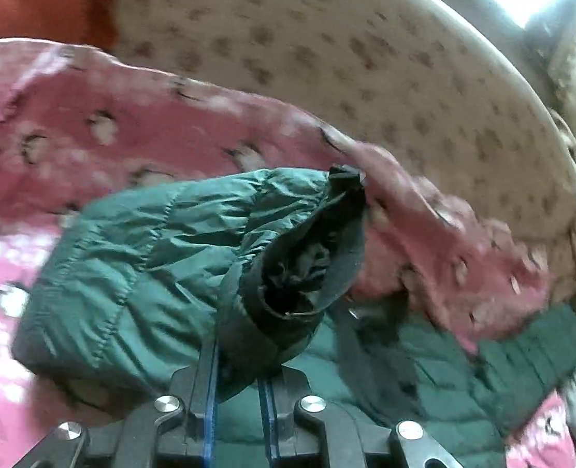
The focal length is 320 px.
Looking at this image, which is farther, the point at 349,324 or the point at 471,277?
the point at 471,277

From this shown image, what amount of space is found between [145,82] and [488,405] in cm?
59.2

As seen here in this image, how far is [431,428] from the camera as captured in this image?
10.77 inches

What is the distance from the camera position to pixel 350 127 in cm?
41.6

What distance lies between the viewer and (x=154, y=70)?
303 millimetres

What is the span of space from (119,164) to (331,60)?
306 millimetres

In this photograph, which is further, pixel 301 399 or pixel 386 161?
pixel 386 161

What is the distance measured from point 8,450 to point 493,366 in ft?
1.909

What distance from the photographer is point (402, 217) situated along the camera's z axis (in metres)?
0.422

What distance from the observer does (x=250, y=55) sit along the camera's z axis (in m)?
0.374

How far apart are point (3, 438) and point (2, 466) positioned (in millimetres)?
21

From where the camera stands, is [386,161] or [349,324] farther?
[386,161]

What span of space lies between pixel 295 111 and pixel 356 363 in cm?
29.9

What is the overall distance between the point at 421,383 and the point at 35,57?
607mm

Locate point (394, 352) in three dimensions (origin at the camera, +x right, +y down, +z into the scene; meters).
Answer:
(0.133, 0.137, 0.351)

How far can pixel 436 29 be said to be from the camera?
39.8 centimetres

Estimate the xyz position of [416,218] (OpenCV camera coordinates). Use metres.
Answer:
(0.178, -0.024, 0.419)

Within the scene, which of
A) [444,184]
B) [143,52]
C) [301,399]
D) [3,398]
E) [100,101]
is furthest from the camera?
[444,184]

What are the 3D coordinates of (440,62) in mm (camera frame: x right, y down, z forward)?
(249, -272, 413)

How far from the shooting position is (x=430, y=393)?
1.092ft

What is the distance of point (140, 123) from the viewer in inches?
12.93

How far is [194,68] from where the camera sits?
1.199ft

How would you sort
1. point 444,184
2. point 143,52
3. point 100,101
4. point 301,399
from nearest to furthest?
point 301,399 → point 100,101 → point 143,52 → point 444,184
